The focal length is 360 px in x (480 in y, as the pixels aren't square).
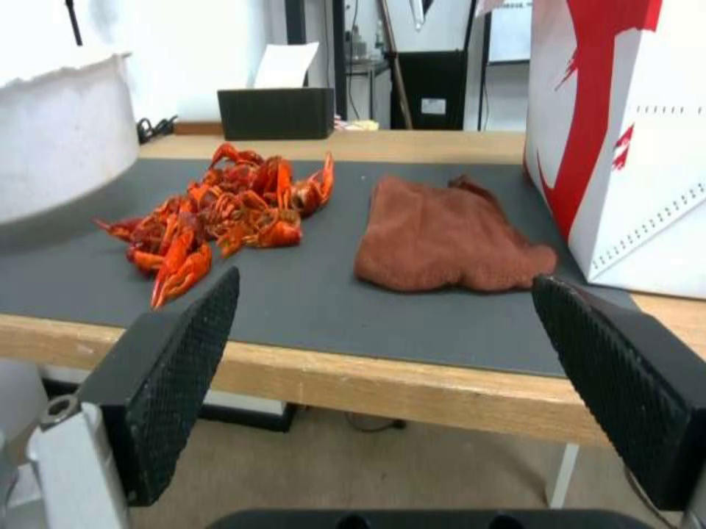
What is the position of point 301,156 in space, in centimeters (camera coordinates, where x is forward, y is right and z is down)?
(64.9, -9.3, -14.8)

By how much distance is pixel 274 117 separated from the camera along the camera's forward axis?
2.510 feet

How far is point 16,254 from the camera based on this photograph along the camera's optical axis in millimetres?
351

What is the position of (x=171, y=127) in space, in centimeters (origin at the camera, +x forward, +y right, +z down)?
(87.0, -44.3, -25.4)

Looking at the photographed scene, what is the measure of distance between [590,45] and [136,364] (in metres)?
0.338

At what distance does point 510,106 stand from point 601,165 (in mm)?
2552

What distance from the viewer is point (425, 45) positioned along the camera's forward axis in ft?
8.746

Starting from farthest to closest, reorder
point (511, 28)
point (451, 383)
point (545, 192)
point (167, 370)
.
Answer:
point (511, 28), point (545, 192), point (451, 383), point (167, 370)

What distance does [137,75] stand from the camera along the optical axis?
2.952 feet

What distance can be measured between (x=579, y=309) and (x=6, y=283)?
1.366 feet

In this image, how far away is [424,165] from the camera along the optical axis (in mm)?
573

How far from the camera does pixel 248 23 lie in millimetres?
831

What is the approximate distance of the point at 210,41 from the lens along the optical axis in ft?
2.725

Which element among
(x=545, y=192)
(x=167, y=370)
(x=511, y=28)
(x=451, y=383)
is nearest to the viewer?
(x=167, y=370)

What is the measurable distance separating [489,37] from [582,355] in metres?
2.644

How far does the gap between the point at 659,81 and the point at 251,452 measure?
1.178 metres

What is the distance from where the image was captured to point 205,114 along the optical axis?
0.896 m

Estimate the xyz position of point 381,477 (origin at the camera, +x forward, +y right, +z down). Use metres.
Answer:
(1.038, 0.081, 0.462)

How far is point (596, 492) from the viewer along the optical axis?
3.210ft

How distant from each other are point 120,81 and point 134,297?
0.206 meters

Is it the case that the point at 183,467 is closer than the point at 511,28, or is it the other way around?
the point at 183,467

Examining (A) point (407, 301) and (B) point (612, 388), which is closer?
(B) point (612, 388)

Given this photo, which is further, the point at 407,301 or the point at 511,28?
the point at 511,28
